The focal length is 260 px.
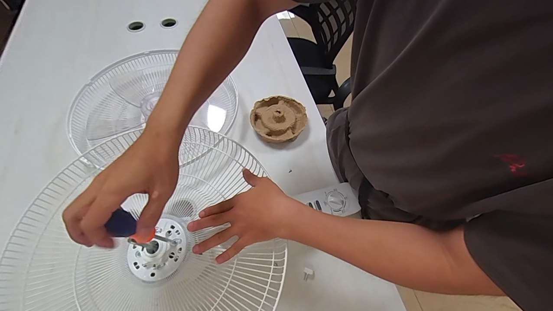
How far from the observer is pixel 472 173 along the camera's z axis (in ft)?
0.83

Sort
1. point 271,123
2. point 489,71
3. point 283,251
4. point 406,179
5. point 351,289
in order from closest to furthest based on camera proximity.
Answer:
point 489,71 → point 406,179 → point 283,251 → point 351,289 → point 271,123

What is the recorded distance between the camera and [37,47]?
3.302 ft

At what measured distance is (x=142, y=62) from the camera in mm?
834

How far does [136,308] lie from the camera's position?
40.3cm

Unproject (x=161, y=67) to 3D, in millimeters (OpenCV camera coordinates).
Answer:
(-380, -289, 853)

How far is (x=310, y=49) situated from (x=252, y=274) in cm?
125.2

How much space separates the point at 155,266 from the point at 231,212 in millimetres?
156

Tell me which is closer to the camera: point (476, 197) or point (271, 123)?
point (476, 197)

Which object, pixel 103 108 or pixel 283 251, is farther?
pixel 103 108

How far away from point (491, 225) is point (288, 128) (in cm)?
53.1

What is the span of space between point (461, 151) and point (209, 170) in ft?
1.81

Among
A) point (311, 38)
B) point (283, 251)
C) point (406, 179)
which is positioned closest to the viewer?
point (406, 179)

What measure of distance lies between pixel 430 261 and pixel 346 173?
26.5cm

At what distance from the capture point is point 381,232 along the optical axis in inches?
13.63

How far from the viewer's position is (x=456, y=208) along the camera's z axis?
0.966ft

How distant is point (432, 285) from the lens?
323mm

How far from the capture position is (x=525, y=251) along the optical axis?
231mm

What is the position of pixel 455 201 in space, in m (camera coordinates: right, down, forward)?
(0.200, 0.052, 0.290)

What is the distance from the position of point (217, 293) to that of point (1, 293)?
315 millimetres

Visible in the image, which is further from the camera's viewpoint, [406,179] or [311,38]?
[311,38]

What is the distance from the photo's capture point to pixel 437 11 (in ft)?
0.73

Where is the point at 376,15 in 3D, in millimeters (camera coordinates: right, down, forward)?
(113, -158, 293)
